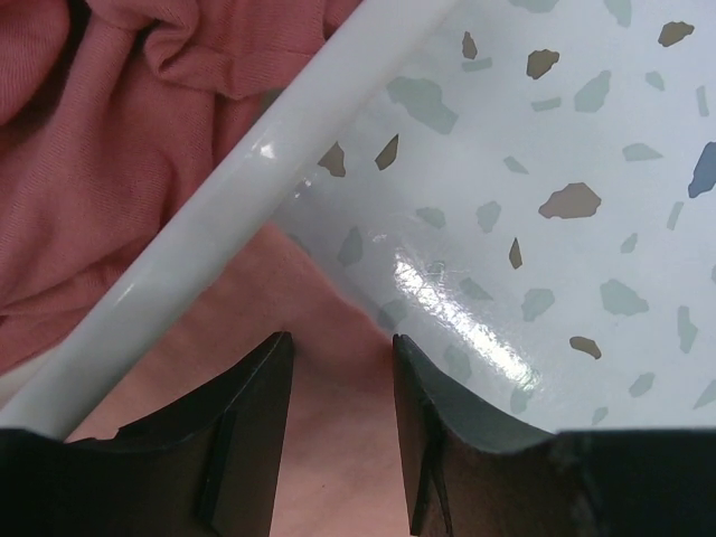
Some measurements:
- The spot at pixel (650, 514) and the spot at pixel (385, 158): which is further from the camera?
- It's the spot at pixel (385, 158).
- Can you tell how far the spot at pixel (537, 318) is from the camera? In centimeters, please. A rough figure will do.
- Roughly 16 centimeters from the viewpoint.
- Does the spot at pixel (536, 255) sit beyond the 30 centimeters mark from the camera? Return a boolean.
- false
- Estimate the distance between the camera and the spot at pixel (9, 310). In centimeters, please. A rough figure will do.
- It's roughly 11 centimeters from the lens.
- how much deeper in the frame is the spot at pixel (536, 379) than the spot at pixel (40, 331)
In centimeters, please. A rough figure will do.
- Just about 3 centimeters.
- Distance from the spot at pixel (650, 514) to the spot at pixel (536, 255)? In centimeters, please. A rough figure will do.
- Around 13 centimeters.
